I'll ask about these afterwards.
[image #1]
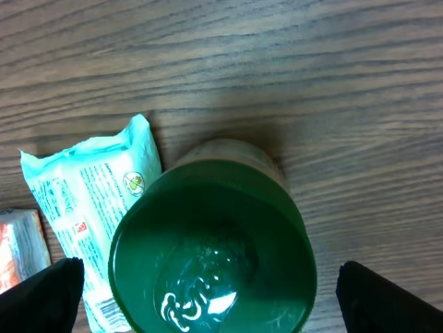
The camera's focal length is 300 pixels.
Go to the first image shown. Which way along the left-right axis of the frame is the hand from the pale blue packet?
right

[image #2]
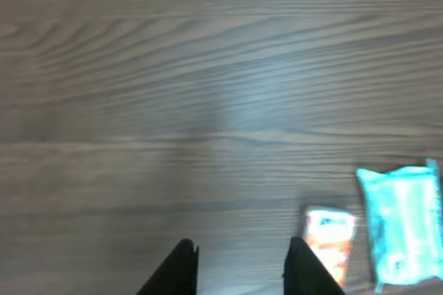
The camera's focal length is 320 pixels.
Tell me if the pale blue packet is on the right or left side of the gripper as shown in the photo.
right

